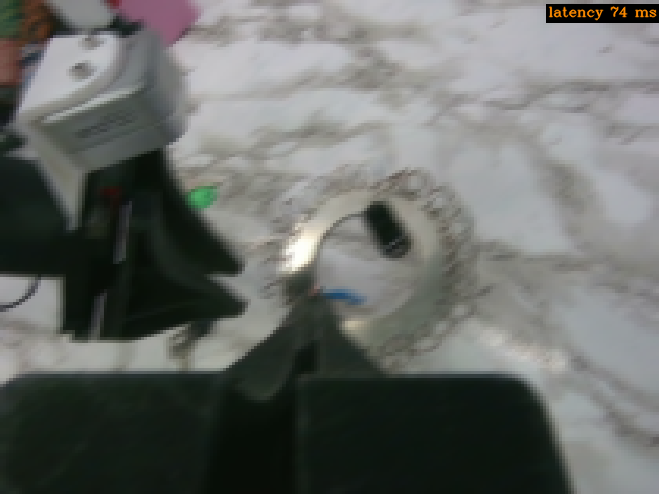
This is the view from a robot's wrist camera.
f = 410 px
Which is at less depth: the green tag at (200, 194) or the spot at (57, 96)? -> The spot at (57, 96)
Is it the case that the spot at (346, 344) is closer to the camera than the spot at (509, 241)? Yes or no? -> Yes
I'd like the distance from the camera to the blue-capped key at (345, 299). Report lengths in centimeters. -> ~31.9 cm
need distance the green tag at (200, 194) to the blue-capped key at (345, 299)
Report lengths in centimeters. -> ~17.8 cm
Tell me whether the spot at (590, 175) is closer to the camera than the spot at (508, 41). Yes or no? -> Yes
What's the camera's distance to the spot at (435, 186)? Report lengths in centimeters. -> ~32.1 cm
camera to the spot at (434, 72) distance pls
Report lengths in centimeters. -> ~34.8 cm
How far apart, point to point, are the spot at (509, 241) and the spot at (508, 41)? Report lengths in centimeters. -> ~17.5 cm
